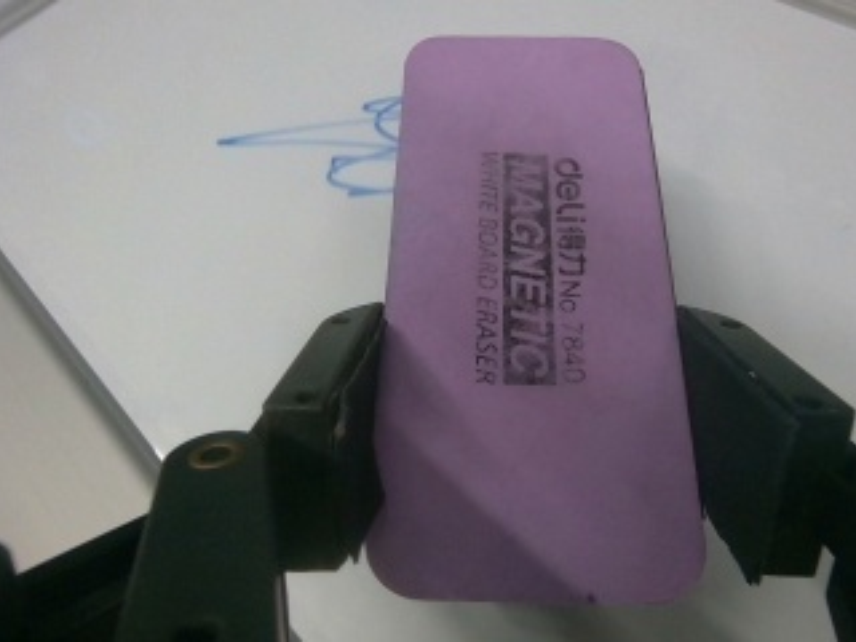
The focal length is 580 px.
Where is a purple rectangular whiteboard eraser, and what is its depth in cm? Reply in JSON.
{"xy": [539, 512], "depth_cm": 8.4}
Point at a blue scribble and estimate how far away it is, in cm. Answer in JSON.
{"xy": [365, 151], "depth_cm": 18.8}
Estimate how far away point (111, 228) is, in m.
0.190
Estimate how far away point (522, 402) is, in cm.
8.9
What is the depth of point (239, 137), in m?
0.200
